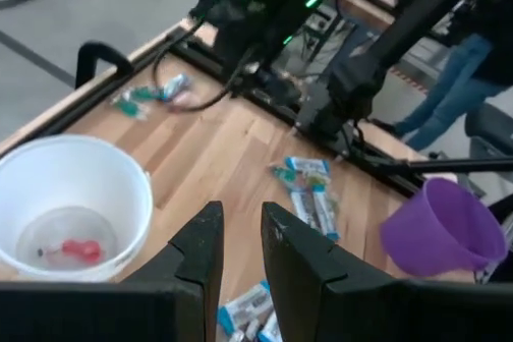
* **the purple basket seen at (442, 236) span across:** 16 centimeters.
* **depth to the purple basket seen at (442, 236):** 47 centimeters.
